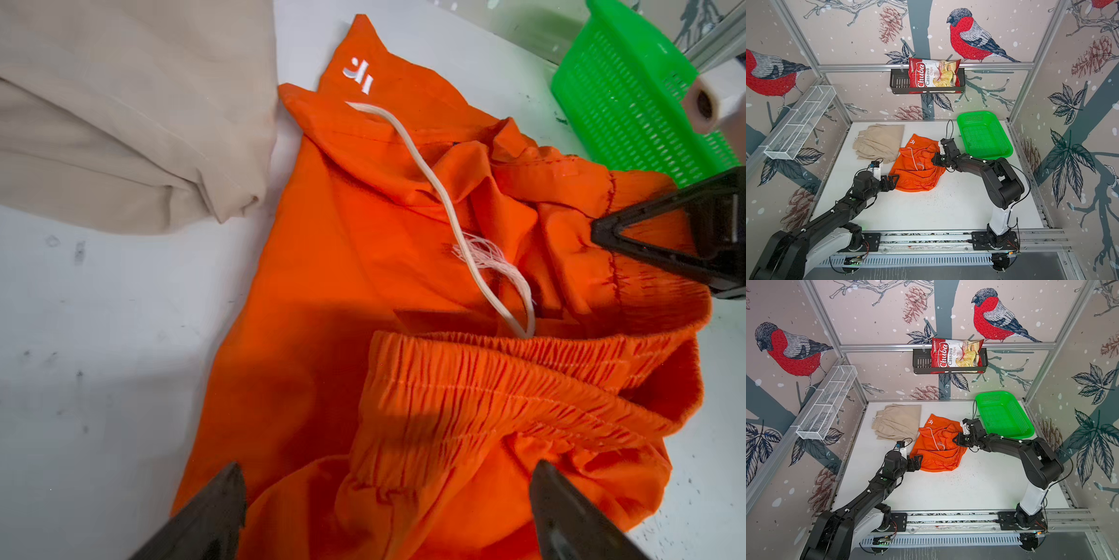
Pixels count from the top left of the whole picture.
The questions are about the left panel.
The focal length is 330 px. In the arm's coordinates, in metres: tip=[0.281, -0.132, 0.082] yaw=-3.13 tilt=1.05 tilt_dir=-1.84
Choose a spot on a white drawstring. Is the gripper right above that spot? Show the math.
White drawstring: pixel (430, 173)
Spot straight below the gripper: (346, 479)
Error right in the image ≈ 0.057 m
Error up in the image ≈ 0.177 m
Image right, in the arm's axes = (cos(yaw), sin(yaw)) = (cos(-3.13), sin(-3.13)) = (-1.000, -0.012)
Image up, in the arm's axes = (-sin(yaw), cos(yaw)) = (0.012, -1.000)
Move = error right * image right + error up * image up = 0.057 * (-1.000, -0.012) + 0.177 * (0.012, -1.000) = (-0.055, -0.178) m
Target = tip + move = (0.281, -0.132) + (-0.055, -0.178) = (0.226, -0.310) m
Length of the move = sqrt((-0.055)^2 + (-0.178)^2) = 0.186 m
Lined up (within 0.02 m)? 0.186 >= 0.02, so no
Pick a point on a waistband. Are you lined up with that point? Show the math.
Waistband: pixel (653, 233)
Spot straight below the gripper: (346, 479)
Error right in the image ≈ 0.199 m
Error up in the image ≈ 0.137 m
Image right, in the arm's axes = (cos(yaw), sin(yaw)) = (cos(-3.13), sin(-3.13)) = (-1.000, -0.012)
Image up, in the arm's axes = (-sin(yaw), cos(yaw)) = (0.012, -1.000)
Move = error right * image right + error up * image up = 0.199 * (-1.000, -0.012) + 0.137 * (0.012, -1.000) = (-0.197, -0.139) m
Target = tip + move = (0.281, -0.132) + (-0.197, -0.139) = (0.084, -0.271) m
Length of the move = sqrt((-0.197)^2 + (-0.139)^2) = 0.241 m
Lined up (within 0.02 m)? 0.241 >= 0.02, so no
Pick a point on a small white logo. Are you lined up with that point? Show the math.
Small white logo: pixel (359, 75)
Spot straight below the gripper: (346, 479)
Error right in the image ≈ 0.006 m
Error up in the image ≈ 0.278 m
Image right, in the arm's axes = (cos(yaw), sin(yaw)) = (cos(-3.13), sin(-3.13)) = (-1.000, -0.012)
Image up, in the arm's axes = (-sin(yaw), cos(yaw)) = (0.012, -1.000)
Move = error right * image right + error up * image up = 0.006 * (-1.000, -0.012) + 0.278 * (0.012, -1.000) = (-0.003, -0.278) m
Target = tip + move = (0.281, -0.132) + (-0.003, -0.278) = (0.278, -0.410) m
Length of the move = sqrt((-0.003)^2 + (-0.278)^2) = 0.278 m
Lined up (within 0.02 m)? 0.278 >= 0.02, so no
